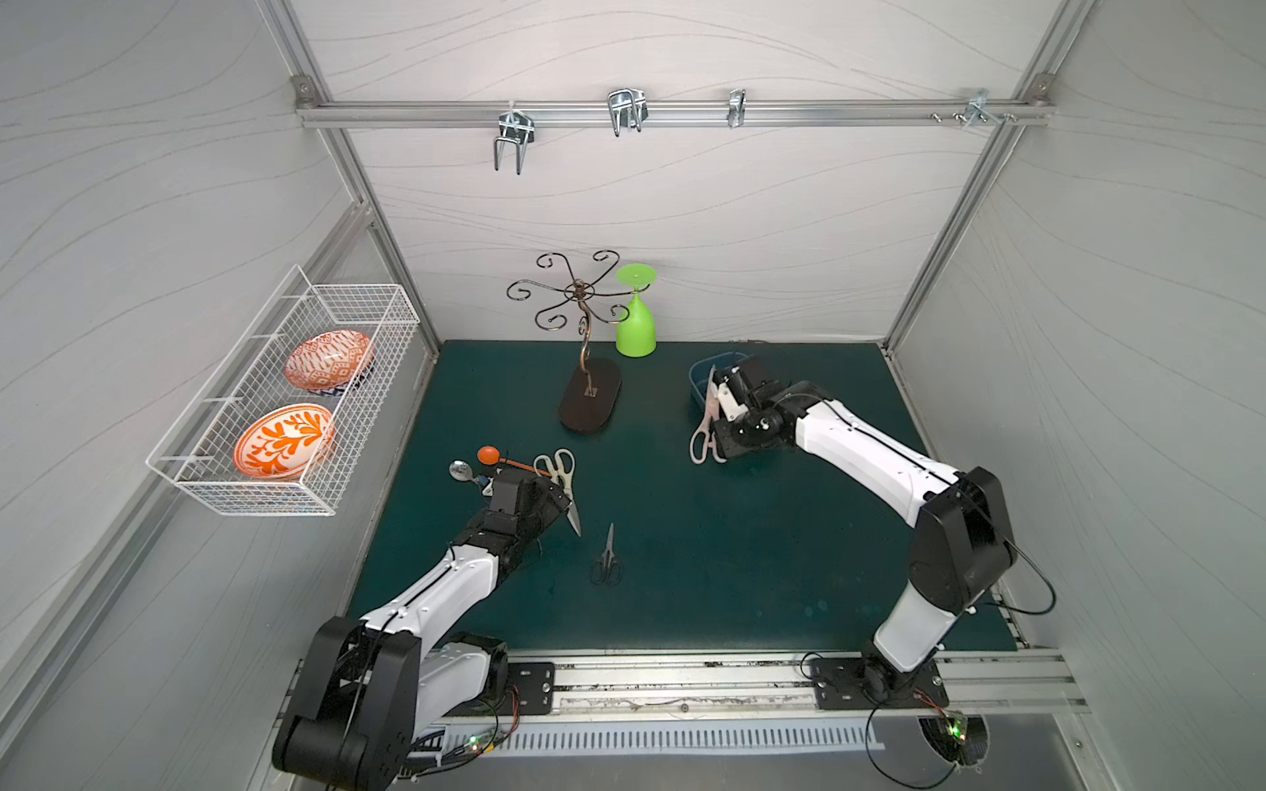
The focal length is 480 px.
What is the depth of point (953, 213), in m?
0.987
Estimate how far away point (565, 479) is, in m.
0.980
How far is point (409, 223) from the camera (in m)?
1.001
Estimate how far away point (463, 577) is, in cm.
55.8
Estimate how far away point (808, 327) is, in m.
1.227
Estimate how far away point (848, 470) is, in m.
0.572
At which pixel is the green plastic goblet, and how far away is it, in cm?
(636, 326), 94.5 cm
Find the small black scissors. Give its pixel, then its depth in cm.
(605, 567), 87.2 cm
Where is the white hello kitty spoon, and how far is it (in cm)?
(461, 470), 98.8 cm
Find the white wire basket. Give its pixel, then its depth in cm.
(297, 397), 71.9 cm
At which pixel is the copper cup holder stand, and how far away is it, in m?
(589, 402), 1.108 m
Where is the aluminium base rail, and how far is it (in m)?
(590, 687), 0.765 m
